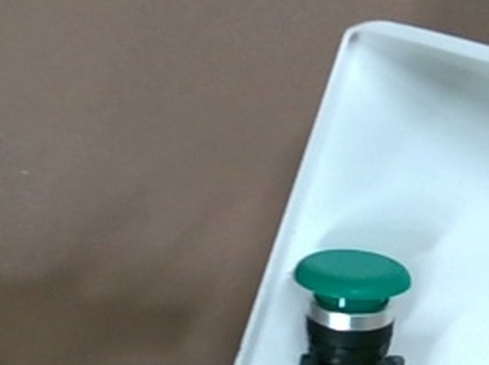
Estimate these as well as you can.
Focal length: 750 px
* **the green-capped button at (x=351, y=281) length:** 36 mm.
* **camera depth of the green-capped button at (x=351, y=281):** 229 mm.
